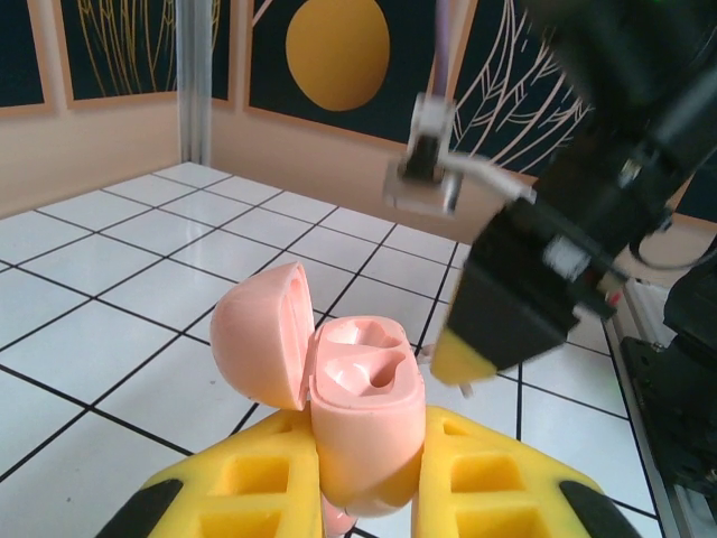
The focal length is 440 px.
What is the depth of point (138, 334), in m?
0.386
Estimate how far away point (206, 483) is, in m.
0.062
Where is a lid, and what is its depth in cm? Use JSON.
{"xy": [262, 319], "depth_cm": 7.2}
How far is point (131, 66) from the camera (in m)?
0.672
